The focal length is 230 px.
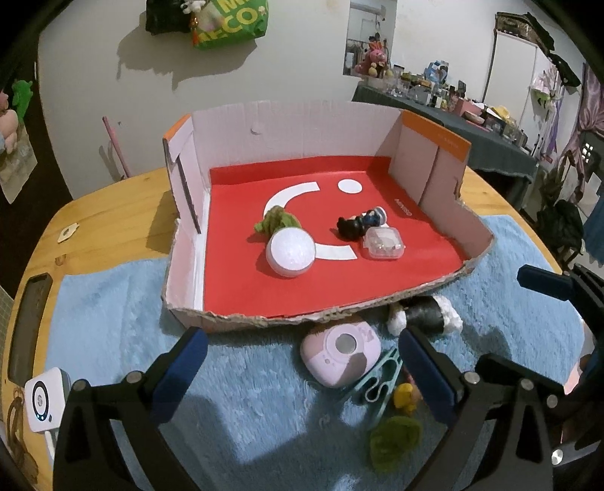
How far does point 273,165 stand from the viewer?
0.28 m

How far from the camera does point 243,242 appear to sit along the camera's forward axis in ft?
0.71

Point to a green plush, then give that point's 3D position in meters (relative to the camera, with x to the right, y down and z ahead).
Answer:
[278, 223], at (-0.021, -0.034, 0.202)

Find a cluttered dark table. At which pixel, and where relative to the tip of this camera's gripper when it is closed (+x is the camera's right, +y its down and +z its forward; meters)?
(472, 128), offset (0.782, -0.642, 0.580)

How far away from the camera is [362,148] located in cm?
28.7

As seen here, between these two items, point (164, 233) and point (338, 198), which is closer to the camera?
point (164, 233)

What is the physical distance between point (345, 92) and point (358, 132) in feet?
3.67

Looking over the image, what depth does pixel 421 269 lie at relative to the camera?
0.19 m

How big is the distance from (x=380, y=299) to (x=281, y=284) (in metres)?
0.08

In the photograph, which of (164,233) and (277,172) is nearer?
(164,233)

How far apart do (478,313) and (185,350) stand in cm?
23.7

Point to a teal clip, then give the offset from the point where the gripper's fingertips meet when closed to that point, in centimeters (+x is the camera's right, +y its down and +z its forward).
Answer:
(374,385), offset (4.8, 4.7, 0.0)

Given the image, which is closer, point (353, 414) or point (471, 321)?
point (353, 414)

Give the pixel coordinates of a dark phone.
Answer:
[30,321]

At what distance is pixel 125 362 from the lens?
5.15 inches

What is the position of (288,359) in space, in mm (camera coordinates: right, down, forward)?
(-10, 68, 150)

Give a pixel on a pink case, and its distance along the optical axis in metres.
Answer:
(340,355), 0.132 metres

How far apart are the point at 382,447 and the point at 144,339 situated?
0.613 feet

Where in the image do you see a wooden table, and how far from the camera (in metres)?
(110,223), 0.247 metres

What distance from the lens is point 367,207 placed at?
264 millimetres

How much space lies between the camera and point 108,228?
0.790 ft

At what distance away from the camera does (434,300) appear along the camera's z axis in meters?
0.16

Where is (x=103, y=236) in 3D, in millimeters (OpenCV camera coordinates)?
(-274, -35, 230)
